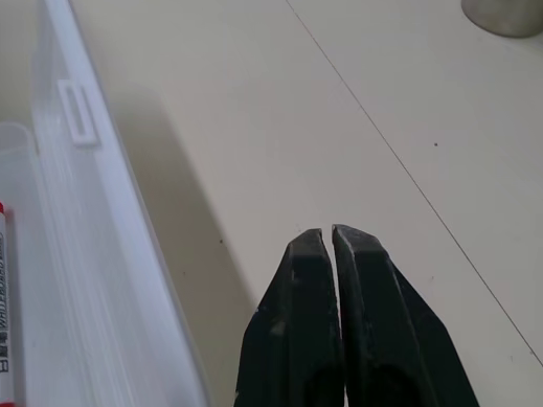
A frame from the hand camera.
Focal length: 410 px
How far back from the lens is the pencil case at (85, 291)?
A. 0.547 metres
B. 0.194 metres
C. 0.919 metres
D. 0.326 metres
B
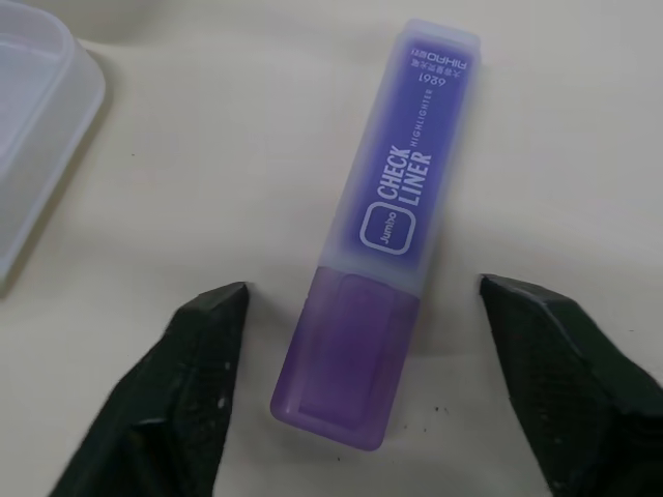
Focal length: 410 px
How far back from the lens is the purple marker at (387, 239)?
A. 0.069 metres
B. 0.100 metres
B
